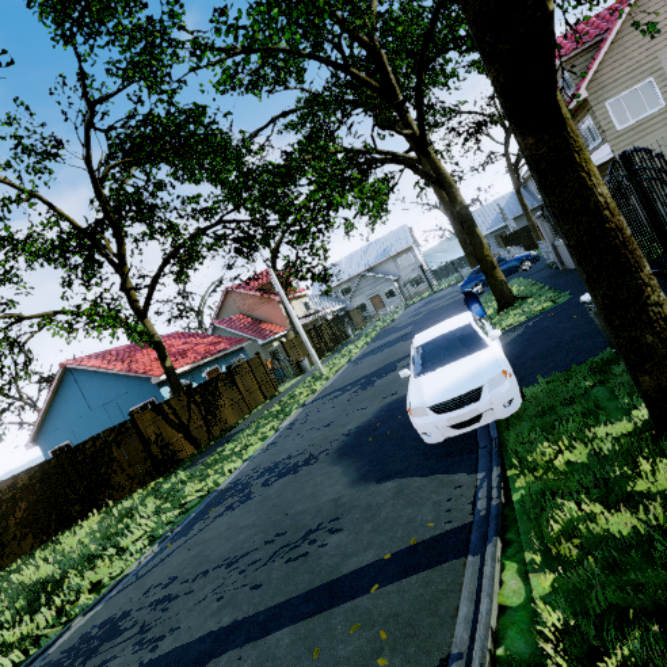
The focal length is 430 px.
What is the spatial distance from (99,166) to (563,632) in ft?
71.9

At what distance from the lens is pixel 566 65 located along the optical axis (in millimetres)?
19672

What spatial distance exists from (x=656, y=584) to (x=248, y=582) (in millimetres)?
4470

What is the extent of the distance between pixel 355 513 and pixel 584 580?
3.32 meters

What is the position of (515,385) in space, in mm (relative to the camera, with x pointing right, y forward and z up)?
(2676, 6335, -766)

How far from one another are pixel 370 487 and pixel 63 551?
9.88 meters

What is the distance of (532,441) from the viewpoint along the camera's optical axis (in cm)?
532

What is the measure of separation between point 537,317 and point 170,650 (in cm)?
1053

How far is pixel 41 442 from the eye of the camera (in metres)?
27.1

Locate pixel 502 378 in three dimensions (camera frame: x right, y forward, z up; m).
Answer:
(2.42, 6.19, -0.65)

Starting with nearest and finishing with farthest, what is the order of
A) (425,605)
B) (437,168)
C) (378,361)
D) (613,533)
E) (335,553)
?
(613,533) → (425,605) → (335,553) → (437,168) → (378,361)

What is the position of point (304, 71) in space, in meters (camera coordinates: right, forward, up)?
(-1.83, 27.15, 16.60)

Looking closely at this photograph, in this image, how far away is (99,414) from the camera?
25.4 metres

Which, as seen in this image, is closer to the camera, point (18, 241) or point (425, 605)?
point (425, 605)

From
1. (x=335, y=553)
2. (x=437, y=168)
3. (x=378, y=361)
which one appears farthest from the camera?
(x=378, y=361)

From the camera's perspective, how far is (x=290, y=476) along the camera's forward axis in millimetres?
8980

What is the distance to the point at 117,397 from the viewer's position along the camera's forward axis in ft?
81.5

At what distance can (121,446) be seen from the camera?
612 inches

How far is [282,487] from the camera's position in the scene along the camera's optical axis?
337 inches

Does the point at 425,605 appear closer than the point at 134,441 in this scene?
Yes

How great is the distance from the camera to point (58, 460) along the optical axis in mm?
14762

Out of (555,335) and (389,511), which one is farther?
(555,335)

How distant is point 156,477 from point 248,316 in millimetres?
25855
